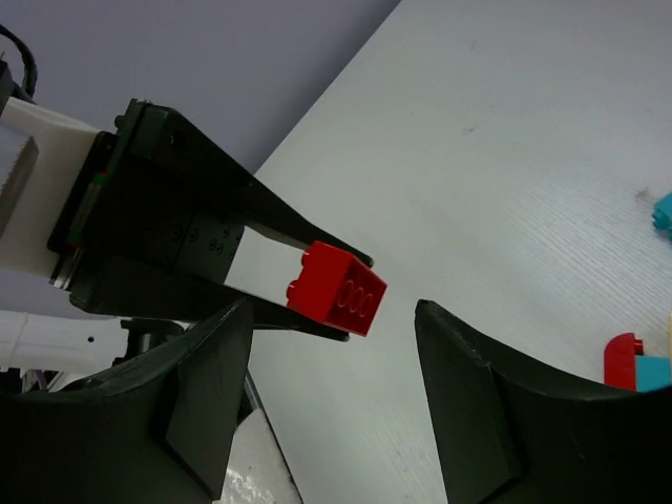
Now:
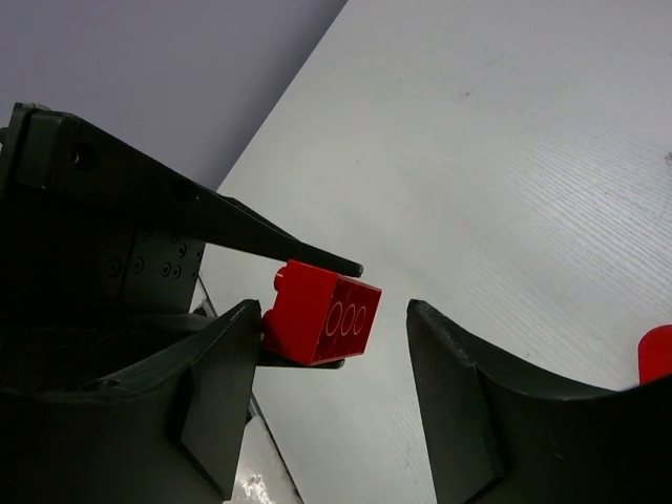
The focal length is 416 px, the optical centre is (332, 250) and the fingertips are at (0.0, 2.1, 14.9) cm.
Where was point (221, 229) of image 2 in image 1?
[263, 211]
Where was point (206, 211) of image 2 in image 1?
[254, 196]
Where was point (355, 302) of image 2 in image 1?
[364, 287]
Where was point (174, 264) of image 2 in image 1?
[219, 241]
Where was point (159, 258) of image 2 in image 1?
[208, 234]
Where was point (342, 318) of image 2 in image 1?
[352, 296]
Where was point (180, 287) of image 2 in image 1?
[219, 262]
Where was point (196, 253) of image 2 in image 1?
[236, 237]
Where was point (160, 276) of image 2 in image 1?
[207, 249]
